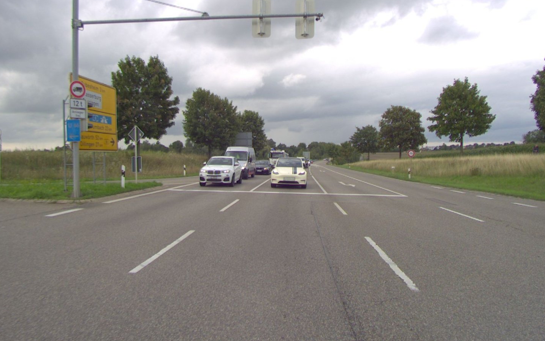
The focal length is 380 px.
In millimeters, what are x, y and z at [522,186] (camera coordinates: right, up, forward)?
(14081, -872, 22109)

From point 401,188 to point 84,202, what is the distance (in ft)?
52.5

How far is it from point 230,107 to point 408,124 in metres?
30.8

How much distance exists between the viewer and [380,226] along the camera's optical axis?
337 inches

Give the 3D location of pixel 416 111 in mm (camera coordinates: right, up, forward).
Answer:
(24986, 9920, 66892)

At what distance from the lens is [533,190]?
21.1 m

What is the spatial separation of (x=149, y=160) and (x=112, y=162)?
6508mm

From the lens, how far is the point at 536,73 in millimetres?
44229

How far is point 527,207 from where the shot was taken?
13421 millimetres

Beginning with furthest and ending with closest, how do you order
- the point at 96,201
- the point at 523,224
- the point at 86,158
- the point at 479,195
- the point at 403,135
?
the point at 403,135, the point at 86,158, the point at 479,195, the point at 96,201, the point at 523,224

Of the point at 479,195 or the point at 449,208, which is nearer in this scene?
the point at 449,208

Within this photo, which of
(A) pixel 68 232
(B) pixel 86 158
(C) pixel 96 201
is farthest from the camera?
(B) pixel 86 158

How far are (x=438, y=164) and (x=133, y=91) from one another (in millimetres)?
31297

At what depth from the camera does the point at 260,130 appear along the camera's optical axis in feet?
243

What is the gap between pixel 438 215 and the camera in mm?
10550

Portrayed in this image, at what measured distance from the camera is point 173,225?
8.09m

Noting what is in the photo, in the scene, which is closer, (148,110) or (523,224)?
(523,224)

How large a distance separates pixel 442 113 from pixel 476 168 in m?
17.6

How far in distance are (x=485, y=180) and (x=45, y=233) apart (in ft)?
88.6

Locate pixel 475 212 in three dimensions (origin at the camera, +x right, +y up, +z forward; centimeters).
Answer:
(596, -120, 1147)

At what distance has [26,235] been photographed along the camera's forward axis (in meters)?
6.76

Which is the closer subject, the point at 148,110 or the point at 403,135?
the point at 148,110

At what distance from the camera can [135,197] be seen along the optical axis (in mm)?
13365
